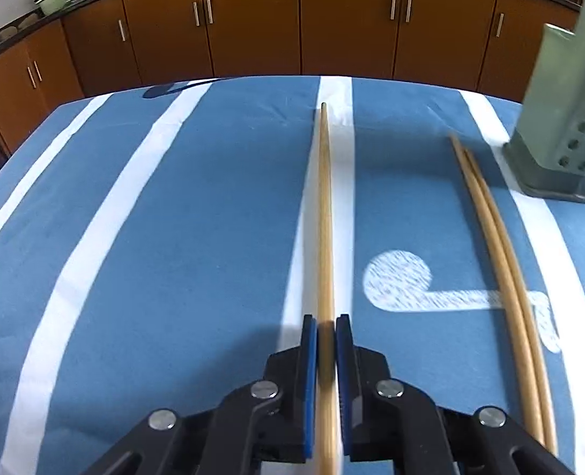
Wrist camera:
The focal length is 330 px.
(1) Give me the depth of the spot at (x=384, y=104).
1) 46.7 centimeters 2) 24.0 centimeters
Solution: 2
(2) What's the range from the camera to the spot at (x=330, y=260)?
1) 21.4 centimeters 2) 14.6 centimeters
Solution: 2
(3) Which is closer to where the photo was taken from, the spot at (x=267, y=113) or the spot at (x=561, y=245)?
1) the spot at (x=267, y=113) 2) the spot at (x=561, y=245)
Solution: 2
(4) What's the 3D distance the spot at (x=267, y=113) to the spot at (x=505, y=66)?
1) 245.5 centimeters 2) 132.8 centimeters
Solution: 2
